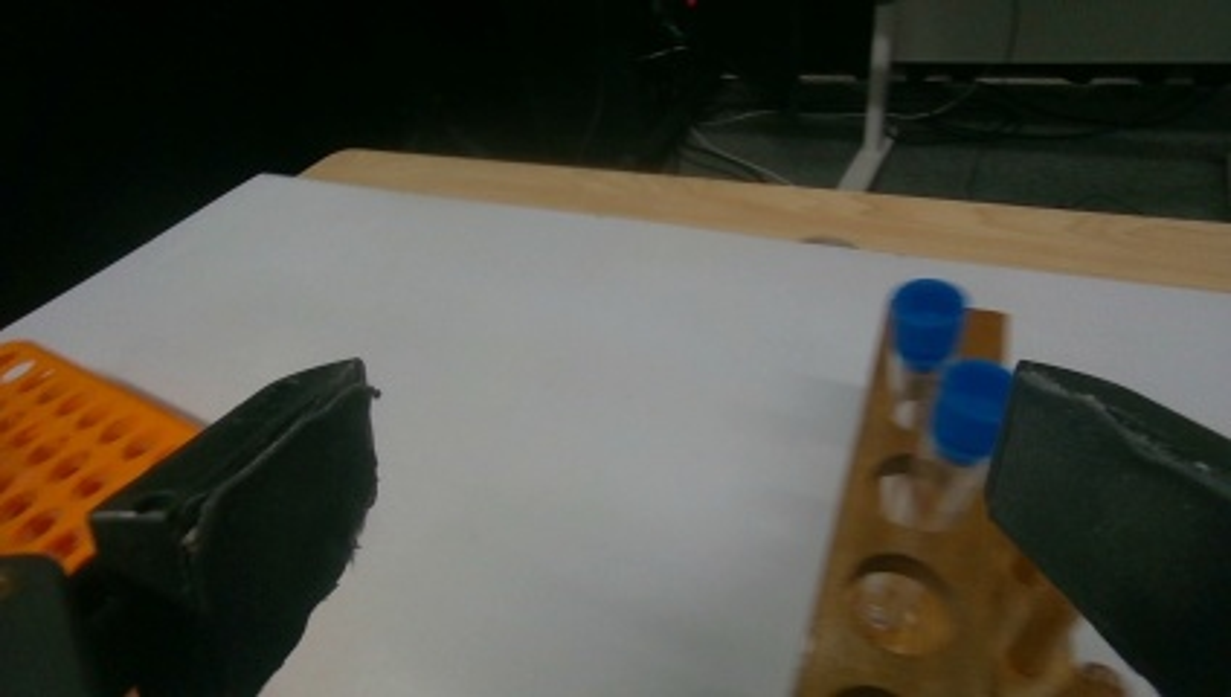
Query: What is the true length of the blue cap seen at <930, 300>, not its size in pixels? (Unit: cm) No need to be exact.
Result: It comes to about 2 centimetres.
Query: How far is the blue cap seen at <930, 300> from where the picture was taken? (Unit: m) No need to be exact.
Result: It's 0.15 metres away.
